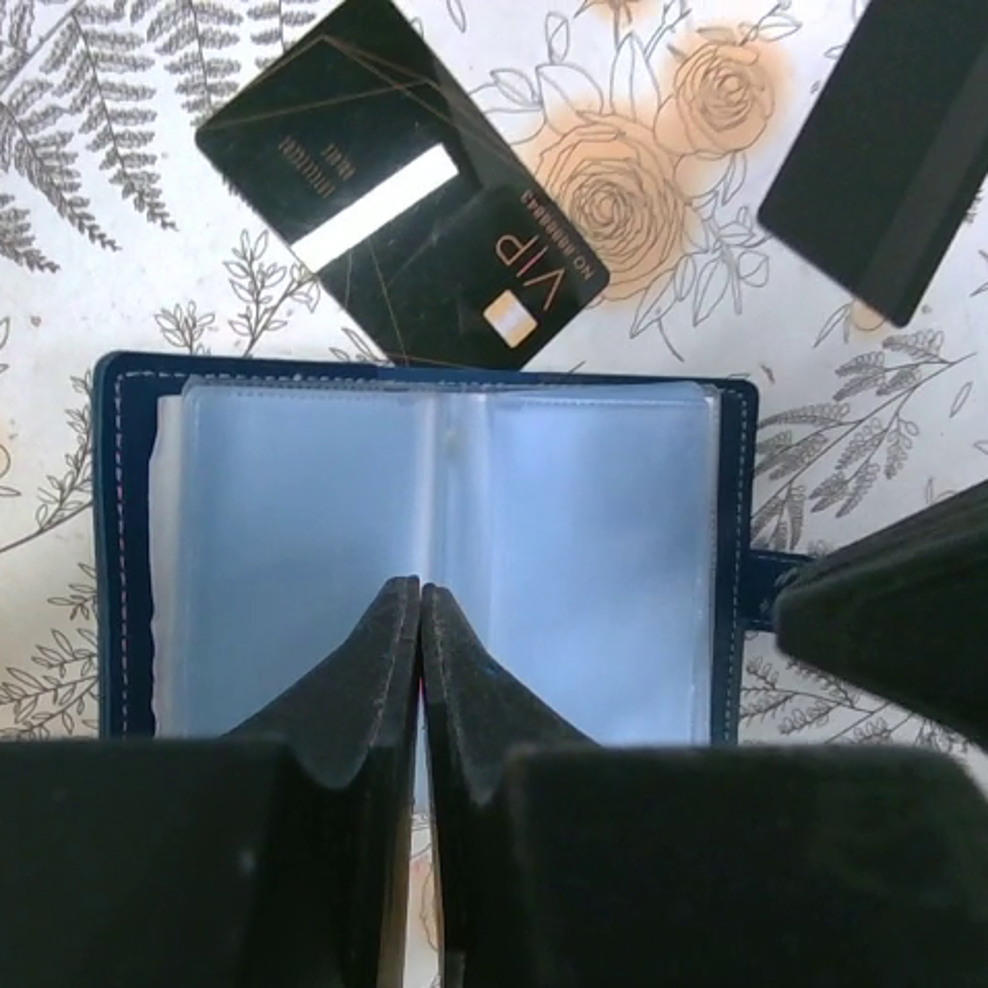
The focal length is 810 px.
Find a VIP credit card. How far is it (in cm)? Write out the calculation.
Position in the image: (354, 143)
Edges: (280, 59), (539, 349)
Span in the image = √((539 - 280)² + (349 - 59)²) = 389 px
Actual span ≈ 8.5 cm
Distance = focal length × actual span / span in the image = 810 × 8.5 / 389 = 17.7 cm
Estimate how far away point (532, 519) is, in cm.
18.2
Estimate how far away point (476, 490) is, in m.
0.175
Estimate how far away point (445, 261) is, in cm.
18.4
